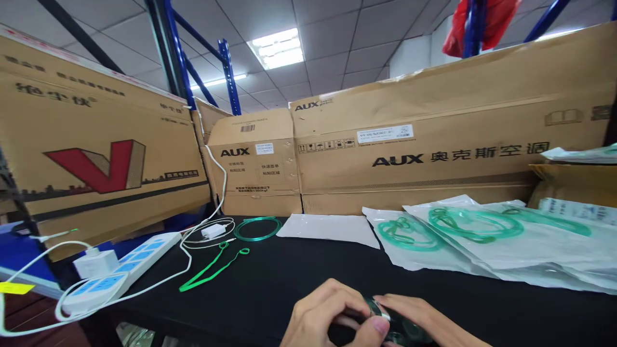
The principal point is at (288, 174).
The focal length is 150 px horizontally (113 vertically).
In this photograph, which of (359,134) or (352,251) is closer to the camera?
(352,251)

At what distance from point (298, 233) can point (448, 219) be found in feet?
1.261

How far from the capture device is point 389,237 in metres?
0.375

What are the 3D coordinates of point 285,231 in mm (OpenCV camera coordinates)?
(-10, 217, 434)

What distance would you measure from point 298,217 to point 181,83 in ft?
2.513

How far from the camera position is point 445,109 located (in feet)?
1.355

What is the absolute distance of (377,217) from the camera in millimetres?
469

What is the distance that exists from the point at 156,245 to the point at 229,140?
1.565ft

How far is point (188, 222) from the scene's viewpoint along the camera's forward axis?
1.953 ft

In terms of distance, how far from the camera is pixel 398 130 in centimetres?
43.7

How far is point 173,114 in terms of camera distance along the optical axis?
1.690 ft

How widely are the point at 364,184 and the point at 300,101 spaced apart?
43.1cm

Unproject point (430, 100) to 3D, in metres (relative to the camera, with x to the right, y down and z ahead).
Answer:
(0.394, -0.272, 0.422)

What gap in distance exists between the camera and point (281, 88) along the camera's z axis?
2.456 metres

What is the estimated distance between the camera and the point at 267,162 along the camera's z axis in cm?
55.4

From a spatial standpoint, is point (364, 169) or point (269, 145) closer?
point (364, 169)

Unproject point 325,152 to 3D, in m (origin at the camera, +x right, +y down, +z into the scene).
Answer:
(0.121, -0.095, 0.497)

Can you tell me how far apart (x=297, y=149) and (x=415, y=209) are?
435 millimetres

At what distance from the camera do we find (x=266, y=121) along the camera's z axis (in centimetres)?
57.2

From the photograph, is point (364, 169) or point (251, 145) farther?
point (251, 145)

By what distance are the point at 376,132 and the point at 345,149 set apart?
0.106 meters
